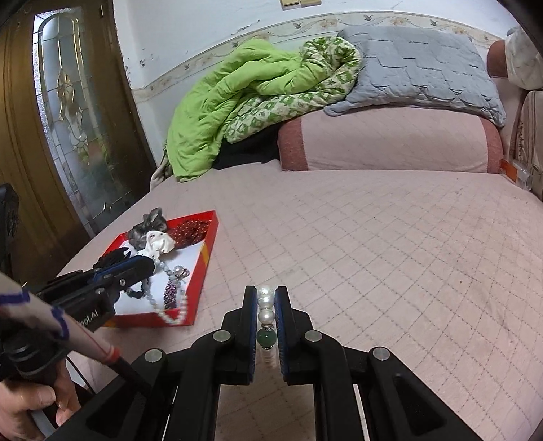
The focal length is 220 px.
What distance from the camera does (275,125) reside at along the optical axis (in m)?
0.708

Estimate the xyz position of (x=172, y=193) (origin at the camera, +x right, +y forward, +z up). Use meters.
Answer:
(-0.344, 0.718, 0.099)

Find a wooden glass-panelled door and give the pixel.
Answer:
[69,112]

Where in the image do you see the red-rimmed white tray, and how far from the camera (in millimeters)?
[205, 253], 336 millimeters

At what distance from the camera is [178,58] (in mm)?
880

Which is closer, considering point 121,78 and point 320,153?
point 320,153

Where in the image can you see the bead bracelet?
(166,303)

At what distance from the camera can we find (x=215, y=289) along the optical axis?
11.45 inches

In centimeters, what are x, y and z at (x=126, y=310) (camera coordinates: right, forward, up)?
(-22.1, 26.4, -13.4)

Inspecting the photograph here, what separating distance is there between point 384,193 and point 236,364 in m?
0.470

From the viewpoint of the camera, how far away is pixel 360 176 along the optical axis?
544 millimetres

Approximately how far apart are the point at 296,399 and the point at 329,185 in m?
0.466

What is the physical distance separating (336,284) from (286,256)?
94mm

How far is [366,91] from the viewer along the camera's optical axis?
0.524 meters

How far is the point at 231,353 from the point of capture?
6.8 cm

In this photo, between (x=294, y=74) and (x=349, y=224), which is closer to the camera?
(x=349, y=224)

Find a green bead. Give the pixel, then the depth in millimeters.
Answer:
(266, 339), 109 millimeters

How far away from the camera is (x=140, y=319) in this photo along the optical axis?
0.740 feet

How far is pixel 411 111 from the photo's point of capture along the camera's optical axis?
1.692 feet

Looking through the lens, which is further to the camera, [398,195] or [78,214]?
[78,214]

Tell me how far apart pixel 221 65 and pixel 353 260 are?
0.876 meters
